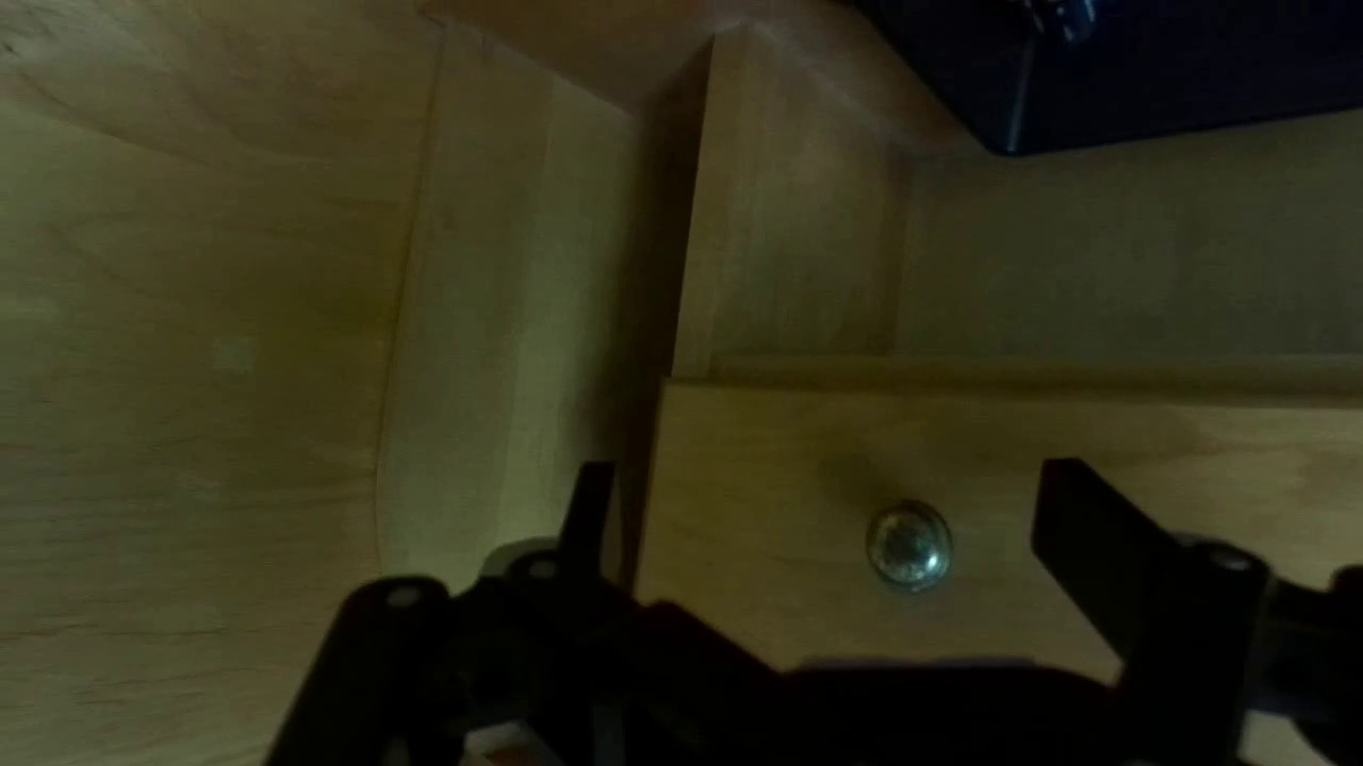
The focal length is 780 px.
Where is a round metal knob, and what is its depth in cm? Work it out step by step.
Location: (908, 545)
Edges: (909, 500), (909, 590)
Span in the image = 590 − 500 = 90 px
Actual span ≈ 2.1 cm
Distance = focal length × actual span / span in the image = 780 × 2.1 / 90 = 18.2 cm
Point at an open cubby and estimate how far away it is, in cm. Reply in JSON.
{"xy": [1117, 254], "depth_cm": 32.0}
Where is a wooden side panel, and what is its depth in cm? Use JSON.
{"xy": [213, 426], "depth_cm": 26.6}
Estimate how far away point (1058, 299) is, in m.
0.33
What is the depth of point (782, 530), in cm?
22.2
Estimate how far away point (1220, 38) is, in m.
0.25
